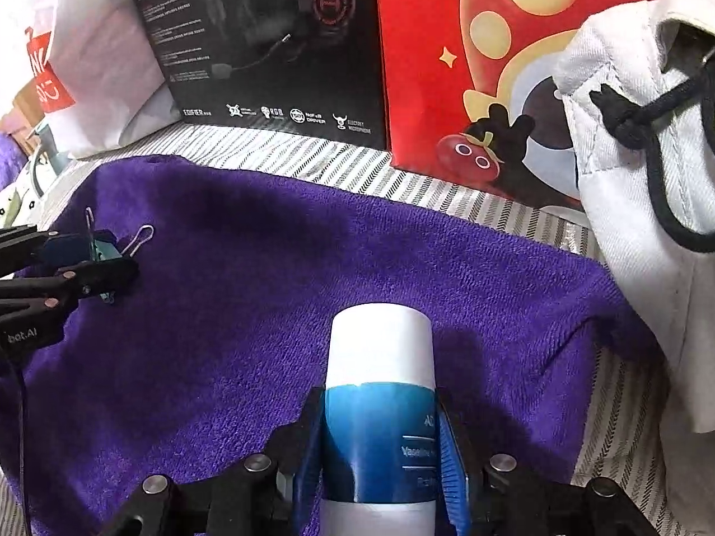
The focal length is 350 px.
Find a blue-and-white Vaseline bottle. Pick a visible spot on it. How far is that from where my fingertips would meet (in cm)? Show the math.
Where the fingertips would meet: at (383, 404), depth ≈ 12.9 cm
Blue-and-white Vaseline bottle: at (380, 435), depth ≈ 9.0 cm
Ahead = object depth − fingertip depth = 9.0 − 12.9 = -3.9 cm
Right of the fingertips ≈ -0.1 cm
Down from the fingertips ≈ -0.2 cm
Straight-line distance = √(ahead² + right² + down²) = √((-3.9)² + (-0.1)² + (-0.2)²) = 3.9 cm
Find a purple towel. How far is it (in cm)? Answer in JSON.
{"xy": [175, 379], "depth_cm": 13.8}
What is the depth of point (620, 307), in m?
0.10
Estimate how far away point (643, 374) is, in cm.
12.6
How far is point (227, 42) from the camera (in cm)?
16.0
